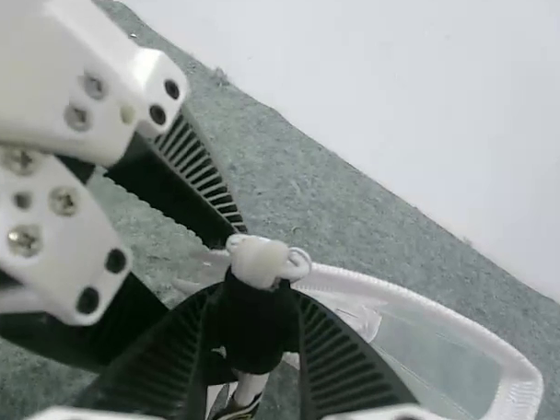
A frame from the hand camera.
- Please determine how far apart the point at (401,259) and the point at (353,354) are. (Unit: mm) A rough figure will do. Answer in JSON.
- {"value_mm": 314}
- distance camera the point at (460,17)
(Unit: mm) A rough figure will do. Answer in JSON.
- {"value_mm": 410}
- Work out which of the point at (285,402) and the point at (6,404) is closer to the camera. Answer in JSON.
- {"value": "point at (6,404)"}
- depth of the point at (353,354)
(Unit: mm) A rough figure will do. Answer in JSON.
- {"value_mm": 95}
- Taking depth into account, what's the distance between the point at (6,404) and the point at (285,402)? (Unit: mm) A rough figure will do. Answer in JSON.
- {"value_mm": 155}
